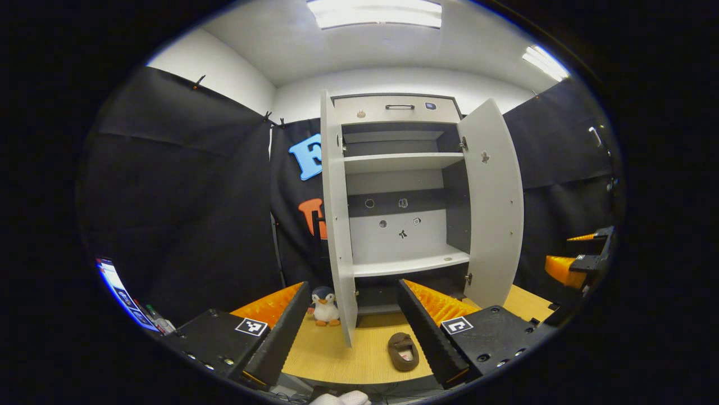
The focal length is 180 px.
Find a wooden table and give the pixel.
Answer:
(336,354)

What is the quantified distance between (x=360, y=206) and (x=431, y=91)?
1.828m

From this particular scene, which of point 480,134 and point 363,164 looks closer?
point 480,134

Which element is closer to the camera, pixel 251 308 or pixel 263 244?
pixel 251 308

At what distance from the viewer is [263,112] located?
5.099 feet

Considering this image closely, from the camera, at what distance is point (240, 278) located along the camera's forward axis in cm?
85.1

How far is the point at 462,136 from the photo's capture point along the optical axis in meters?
0.590

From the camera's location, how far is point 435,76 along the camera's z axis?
5.087ft

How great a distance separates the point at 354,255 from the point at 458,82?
8.358 ft

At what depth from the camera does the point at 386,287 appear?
821 mm

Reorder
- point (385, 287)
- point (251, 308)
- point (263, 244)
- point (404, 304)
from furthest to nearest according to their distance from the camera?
point (263, 244)
point (385, 287)
point (404, 304)
point (251, 308)

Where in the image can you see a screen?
[122,293]

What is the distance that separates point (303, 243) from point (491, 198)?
1224 mm

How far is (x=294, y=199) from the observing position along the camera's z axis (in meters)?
1.270

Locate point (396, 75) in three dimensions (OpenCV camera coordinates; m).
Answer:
(0.469, -1.807, 1.620)

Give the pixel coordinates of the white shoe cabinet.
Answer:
(401, 169)

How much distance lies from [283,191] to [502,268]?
138.1 cm

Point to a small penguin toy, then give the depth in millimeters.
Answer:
[324,307], 724 millimeters

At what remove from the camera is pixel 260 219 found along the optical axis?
1.112 meters

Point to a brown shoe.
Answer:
(403, 351)

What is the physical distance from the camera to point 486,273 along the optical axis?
0.466m

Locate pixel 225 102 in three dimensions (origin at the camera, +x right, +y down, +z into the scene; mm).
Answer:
(-829, -722, 701)
